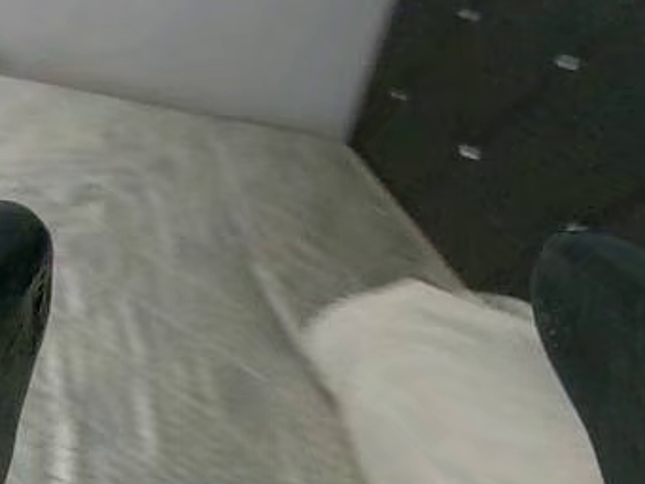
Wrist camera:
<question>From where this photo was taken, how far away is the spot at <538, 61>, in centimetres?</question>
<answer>It's about 107.5 cm away.</answer>
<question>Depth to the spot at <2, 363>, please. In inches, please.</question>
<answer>Looks like 3.2 in.</answer>
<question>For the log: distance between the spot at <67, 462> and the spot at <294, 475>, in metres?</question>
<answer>Estimated: 0.204 m.</answer>
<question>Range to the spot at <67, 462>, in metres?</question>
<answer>It's roughly 0.616 m from the lens.</answer>
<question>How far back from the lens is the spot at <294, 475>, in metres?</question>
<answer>Depth: 0.705 m.</answer>
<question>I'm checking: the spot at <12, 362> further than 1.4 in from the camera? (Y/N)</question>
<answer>Y</answer>
